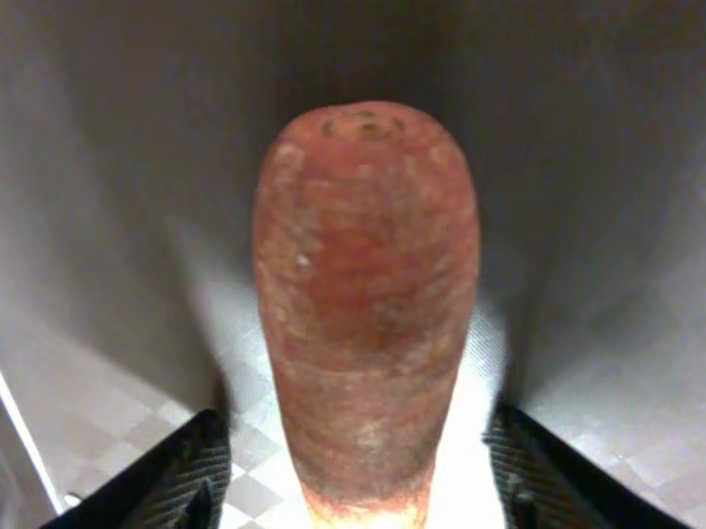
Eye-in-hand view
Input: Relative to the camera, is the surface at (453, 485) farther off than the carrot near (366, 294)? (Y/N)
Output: Y
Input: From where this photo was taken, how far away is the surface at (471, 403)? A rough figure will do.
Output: 9 centimetres
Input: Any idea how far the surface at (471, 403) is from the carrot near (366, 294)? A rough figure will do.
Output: 5 centimetres
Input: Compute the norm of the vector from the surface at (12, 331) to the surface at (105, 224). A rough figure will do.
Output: 3 centimetres
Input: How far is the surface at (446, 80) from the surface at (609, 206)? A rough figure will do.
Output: 3 centimetres
